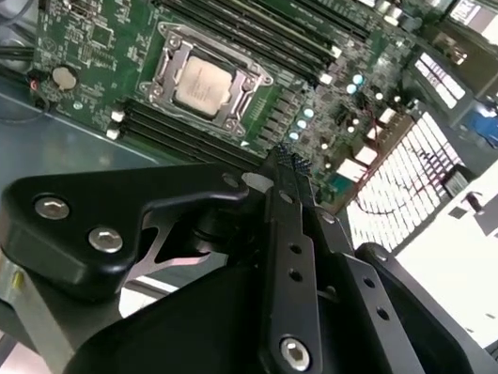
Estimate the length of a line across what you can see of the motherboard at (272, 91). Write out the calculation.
Actual span ≈ 32.1 cm
Edge pixels: (42, 91), (403, 91)
Span in the image = 403 - 42 = 361 px
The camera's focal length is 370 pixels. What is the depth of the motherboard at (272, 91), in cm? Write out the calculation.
Distance = focal length * actual span / span in the image = 370 * 32.1 / 361 = 32.9 cm
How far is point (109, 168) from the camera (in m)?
0.332
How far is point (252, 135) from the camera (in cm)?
35.1
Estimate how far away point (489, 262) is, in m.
0.458
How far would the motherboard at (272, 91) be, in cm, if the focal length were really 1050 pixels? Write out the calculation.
Distance = focal length * actual span / span in the image = 1050 * 32.1 / 361 = 93.4 cm
